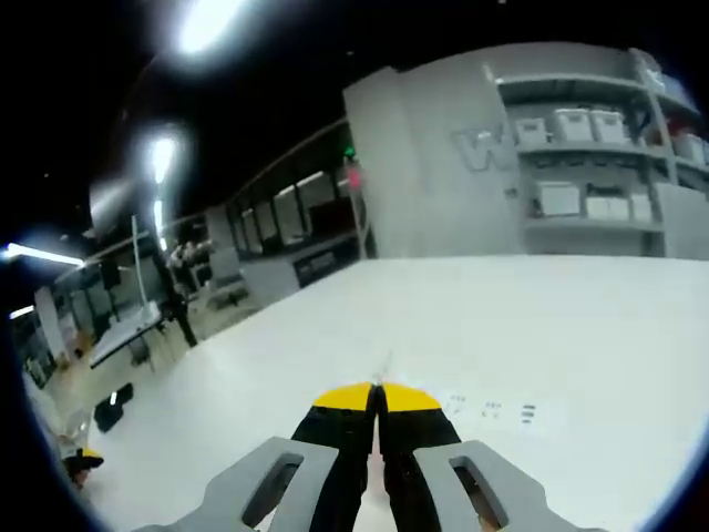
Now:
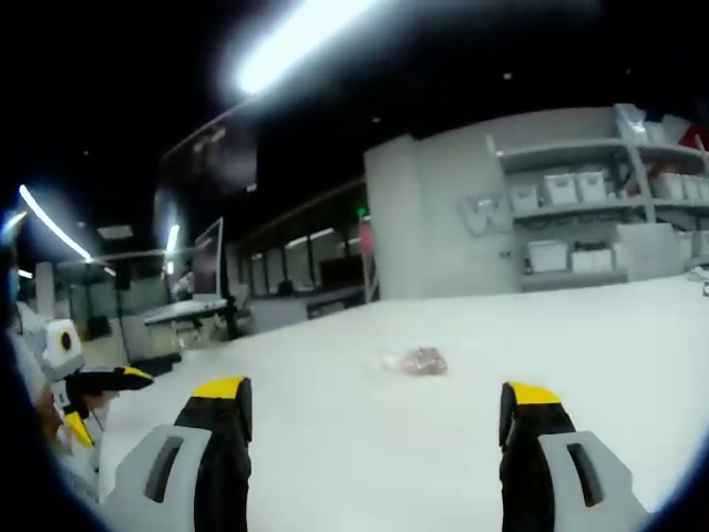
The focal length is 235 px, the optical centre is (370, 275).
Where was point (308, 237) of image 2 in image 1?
[295, 185]
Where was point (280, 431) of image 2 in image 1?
out of view
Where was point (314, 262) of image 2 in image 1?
[304, 209]
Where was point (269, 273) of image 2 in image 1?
[261, 227]
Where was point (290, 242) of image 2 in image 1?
[279, 192]
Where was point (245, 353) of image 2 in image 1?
[185, 379]
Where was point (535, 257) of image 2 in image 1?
[545, 199]
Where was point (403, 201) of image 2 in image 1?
[391, 136]
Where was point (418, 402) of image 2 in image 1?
out of view
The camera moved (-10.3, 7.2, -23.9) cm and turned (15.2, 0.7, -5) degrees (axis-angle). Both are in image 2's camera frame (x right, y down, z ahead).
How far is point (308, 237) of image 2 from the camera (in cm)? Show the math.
Same point in image 1: (295, 185)
Lens distortion: too large to triangulate
Estimated depth: about 434.4 cm
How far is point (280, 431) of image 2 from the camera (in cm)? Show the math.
Same point in image 1: out of view, so can't triangulate
Estimated depth: about 21.4 cm
